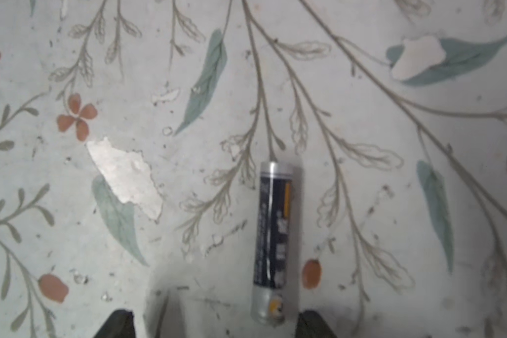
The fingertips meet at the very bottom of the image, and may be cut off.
<question>What's the range from the camera to the battery in inches? Roughly is fine. Answer in JSON.</question>
<answer>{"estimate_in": 4}</answer>
<question>Should the TCP slide left or right to align with the battery? Answer in JSON.</question>
<answer>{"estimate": "right"}</answer>
